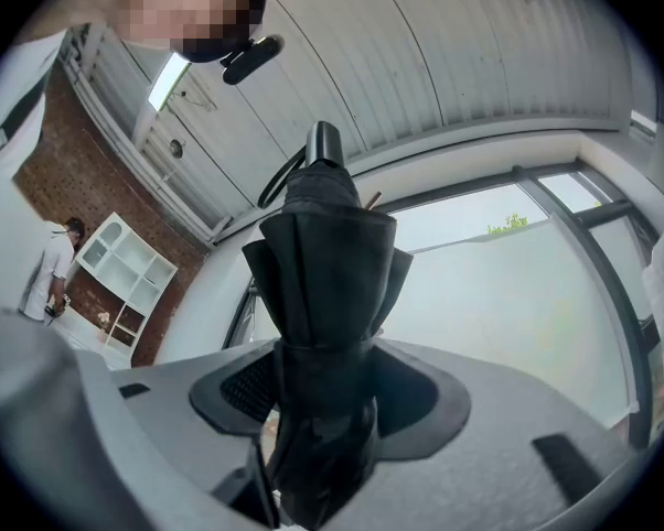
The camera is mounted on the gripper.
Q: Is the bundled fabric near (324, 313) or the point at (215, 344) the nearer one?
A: bundled fabric near (324, 313)
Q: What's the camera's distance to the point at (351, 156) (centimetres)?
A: 138.4
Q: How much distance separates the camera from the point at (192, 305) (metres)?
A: 1.456
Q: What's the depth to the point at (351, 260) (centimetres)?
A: 7.8
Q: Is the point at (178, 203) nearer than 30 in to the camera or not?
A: no
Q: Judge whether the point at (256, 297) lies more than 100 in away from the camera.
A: no
